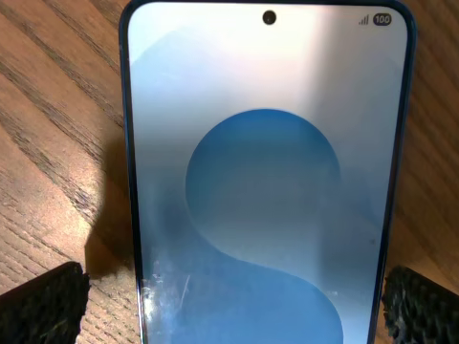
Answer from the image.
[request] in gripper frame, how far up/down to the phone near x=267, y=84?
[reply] up: 5.7 centimetres
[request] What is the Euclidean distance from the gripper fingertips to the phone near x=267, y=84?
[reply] 5.9 centimetres
